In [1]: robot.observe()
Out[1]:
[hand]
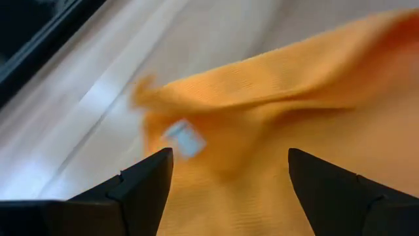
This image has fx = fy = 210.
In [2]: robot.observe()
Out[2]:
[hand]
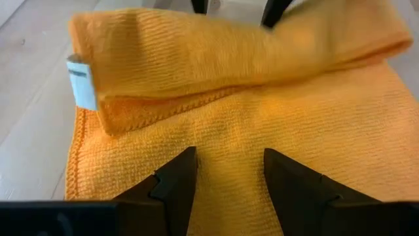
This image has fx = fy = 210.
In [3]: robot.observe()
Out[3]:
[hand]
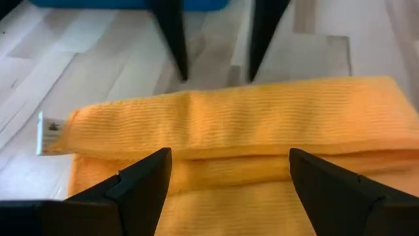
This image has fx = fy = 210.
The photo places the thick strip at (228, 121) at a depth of 0.119 metres.
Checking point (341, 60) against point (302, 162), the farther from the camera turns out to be point (341, 60).
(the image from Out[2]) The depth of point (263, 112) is 0.117 metres.
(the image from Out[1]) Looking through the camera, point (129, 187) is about 0.065 metres away.
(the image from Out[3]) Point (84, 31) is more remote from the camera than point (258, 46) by 0.099 metres.
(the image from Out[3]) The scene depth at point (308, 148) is 0.110 metres.
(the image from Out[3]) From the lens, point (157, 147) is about 0.112 metres away.
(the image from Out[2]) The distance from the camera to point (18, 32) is 0.146 metres.
